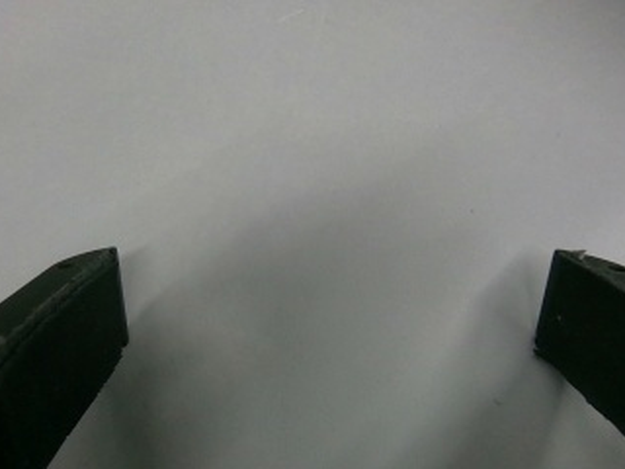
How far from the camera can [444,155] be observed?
0.462ft

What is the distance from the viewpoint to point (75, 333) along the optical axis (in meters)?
0.072

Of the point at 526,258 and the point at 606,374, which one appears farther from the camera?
the point at 526,258

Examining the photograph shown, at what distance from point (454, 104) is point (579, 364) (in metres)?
0.096

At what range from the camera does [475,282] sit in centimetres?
12.3

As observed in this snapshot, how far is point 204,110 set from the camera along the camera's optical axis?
0.146 meters

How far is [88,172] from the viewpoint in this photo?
0.135 m

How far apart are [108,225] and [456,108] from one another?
0.398 feet

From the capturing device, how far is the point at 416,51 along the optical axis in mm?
160

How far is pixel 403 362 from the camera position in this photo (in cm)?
11.2

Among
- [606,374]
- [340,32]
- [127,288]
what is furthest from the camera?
[340,32]

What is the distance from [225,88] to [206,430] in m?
0.112

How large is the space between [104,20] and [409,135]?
0.126m

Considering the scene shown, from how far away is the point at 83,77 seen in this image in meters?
0.152

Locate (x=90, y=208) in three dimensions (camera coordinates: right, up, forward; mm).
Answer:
(-70, 8, 129)

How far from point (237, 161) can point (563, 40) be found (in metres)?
0.133

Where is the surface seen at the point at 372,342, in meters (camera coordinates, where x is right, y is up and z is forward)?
(0.016, -0.029, 0.113)

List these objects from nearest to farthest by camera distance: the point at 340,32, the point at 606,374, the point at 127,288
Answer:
the point at 606,374, the point at 127,288, the point at 340,32

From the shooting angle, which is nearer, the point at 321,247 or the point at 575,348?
the point at 575,348

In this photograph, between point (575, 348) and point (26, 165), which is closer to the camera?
point (575, 348)

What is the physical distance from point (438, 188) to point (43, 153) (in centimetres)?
13.1

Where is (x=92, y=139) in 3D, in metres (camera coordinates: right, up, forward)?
(-0.075, 0.032, 0.140)

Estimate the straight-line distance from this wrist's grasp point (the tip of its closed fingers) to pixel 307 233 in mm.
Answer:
17

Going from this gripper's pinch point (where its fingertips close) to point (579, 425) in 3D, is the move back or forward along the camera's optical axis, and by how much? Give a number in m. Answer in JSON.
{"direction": "back", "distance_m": 0.024}

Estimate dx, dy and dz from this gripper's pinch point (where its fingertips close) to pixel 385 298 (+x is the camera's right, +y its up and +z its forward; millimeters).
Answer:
(16, -10, 5)

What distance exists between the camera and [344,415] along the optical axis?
0.347ft

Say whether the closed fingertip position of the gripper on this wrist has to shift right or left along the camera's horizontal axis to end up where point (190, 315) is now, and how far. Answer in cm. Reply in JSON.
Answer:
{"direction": "left", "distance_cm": 3.8}
